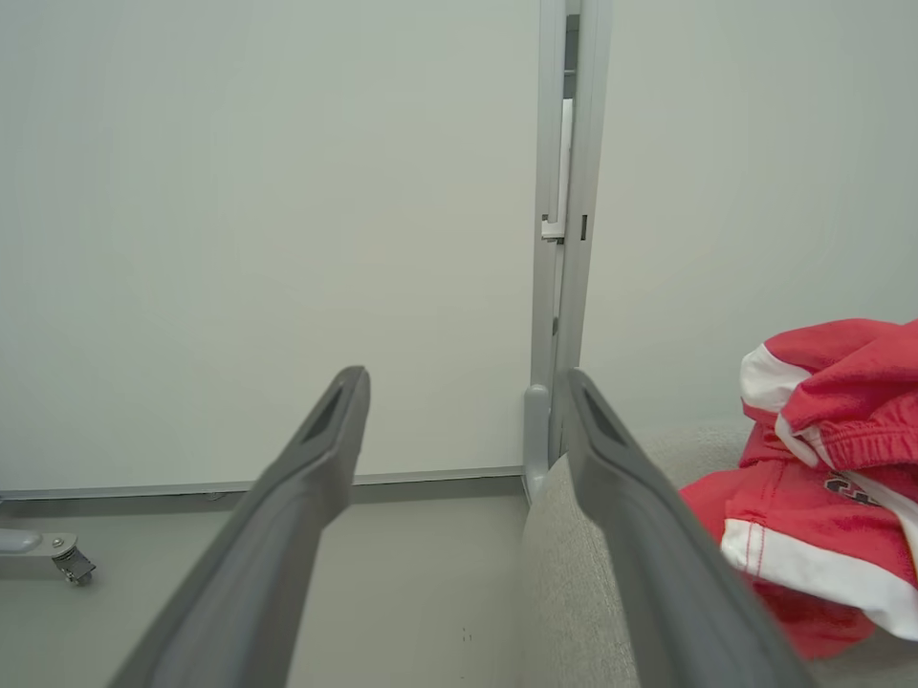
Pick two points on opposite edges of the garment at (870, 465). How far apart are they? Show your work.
Real size ≈ 15.1 cm
Opposite edges: (856, 320), (888, 631)
Apparent size = √((888 − 856)² + (631 − 320)²) = 313 px
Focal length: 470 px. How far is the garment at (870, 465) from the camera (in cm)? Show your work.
Depth = focal length × real size ÷ apparent size = 470 × 15.1 ÷ 313 = 22.7 cm
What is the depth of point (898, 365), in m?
0.21
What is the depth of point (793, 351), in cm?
27.6
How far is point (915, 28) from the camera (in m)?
0.56
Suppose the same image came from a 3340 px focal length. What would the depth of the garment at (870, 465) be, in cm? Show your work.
Depth = focal length × real size ÷ apparent size = 3340 × 15.1 ÷ 313 = 161.1 cm
